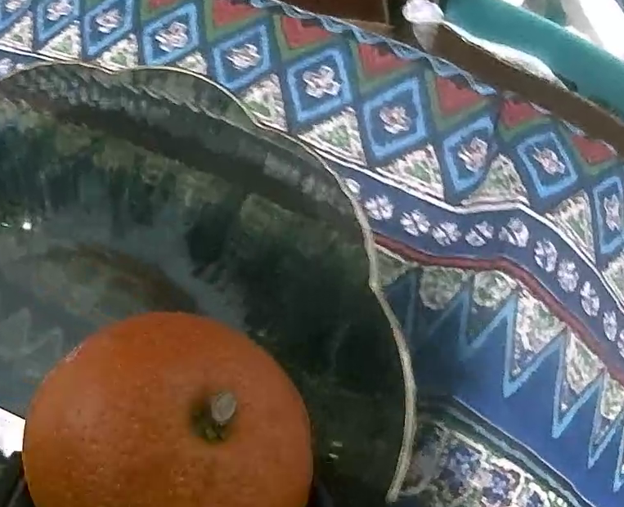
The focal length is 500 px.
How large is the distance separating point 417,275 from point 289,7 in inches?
5.47

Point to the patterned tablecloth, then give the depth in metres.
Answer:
(543, 332), 0.159 metres

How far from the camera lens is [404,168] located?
20.1 centimetres

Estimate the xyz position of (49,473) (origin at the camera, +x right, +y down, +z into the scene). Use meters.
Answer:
(-0.048, 0.041, 0.078)

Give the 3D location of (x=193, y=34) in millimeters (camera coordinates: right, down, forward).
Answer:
(-49, -104, 217)

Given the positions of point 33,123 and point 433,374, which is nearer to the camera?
point 433,374

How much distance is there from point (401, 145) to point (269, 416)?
0.14 metres

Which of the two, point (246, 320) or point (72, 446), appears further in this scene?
point (246, 320)

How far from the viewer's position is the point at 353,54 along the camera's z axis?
213 mm

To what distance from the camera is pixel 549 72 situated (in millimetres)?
309

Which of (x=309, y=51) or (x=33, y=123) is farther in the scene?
(x=309, y=51)

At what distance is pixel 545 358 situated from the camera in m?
0.16

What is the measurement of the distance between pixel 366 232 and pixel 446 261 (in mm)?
58

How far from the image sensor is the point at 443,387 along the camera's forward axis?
146 millimetres

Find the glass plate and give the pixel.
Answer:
(381, 317)

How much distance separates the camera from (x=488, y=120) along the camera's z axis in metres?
0.21

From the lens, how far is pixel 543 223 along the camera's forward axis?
0.550 ft

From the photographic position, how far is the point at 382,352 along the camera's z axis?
0.406 feet

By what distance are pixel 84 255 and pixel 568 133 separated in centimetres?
20.8
